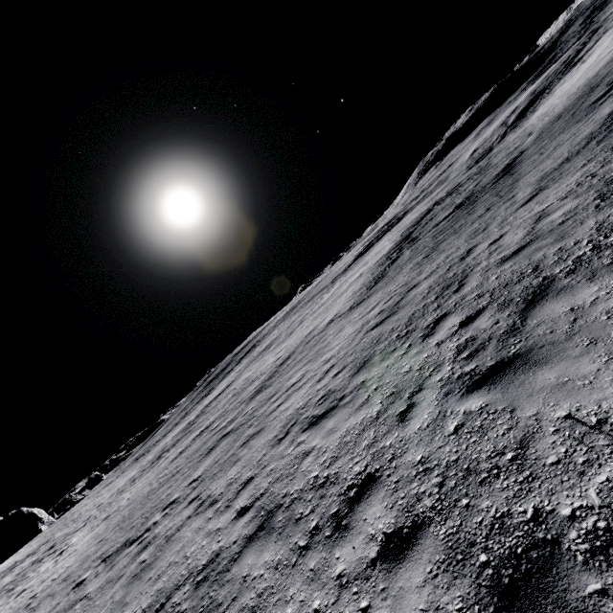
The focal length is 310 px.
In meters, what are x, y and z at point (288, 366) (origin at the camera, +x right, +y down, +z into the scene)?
(-0.94, 3.16, 16.20)

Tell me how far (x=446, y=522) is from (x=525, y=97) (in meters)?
47.6

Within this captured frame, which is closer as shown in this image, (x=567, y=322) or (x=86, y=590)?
(x=567, y=322)

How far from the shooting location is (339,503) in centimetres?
420

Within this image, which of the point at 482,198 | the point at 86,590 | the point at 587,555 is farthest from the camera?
the point at 482,198

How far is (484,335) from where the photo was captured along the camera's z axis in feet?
16.5

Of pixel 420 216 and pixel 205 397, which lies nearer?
pixel 420 216

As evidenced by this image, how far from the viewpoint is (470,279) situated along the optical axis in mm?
7539

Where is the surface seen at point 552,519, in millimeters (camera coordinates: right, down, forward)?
(1865, 1617, 2326)

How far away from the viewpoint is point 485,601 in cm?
221

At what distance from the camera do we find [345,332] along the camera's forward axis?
1261cm

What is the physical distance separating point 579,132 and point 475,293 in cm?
1013

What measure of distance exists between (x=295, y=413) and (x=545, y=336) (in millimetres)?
6469

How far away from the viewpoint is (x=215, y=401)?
111 feet

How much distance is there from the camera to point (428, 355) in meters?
5.84

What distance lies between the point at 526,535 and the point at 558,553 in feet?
0.76

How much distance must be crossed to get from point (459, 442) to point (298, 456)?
3.72 m

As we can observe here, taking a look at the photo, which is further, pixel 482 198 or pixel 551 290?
pixel 482 198

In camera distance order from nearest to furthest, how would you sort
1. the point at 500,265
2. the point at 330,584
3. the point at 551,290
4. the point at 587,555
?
the point at 587,555 → the point at 330,584 → the point at 551,290 → the point at 500,265

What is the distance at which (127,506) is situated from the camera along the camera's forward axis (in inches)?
684

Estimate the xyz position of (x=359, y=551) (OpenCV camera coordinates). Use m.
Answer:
(0.58, 2.66, 3.33)

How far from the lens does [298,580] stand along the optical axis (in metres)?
3.61

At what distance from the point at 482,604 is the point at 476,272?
6.87m
